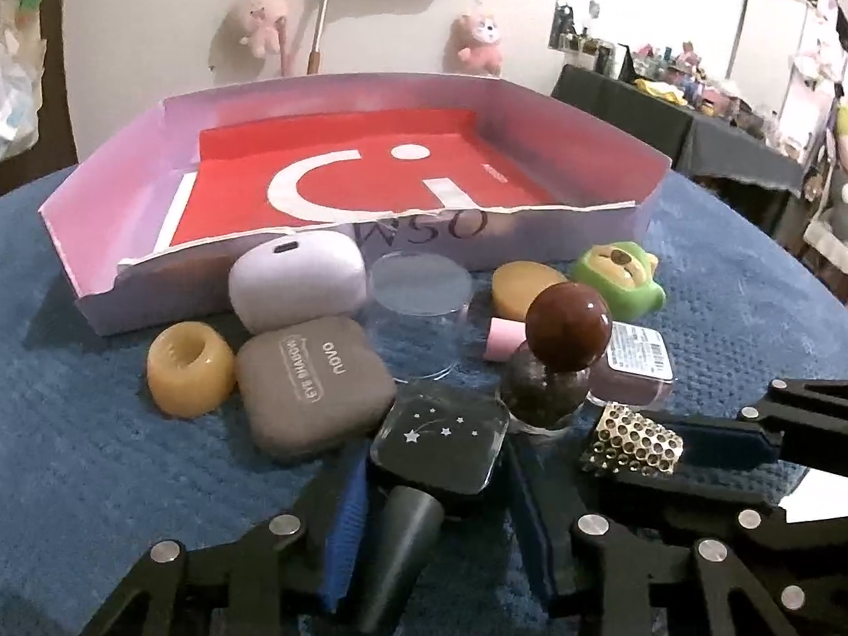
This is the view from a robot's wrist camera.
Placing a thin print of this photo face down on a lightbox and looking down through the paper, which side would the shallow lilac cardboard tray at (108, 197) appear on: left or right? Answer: Right
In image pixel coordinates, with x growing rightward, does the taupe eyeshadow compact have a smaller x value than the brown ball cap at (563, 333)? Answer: Yes
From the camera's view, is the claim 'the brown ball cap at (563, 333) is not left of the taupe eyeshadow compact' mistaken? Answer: No
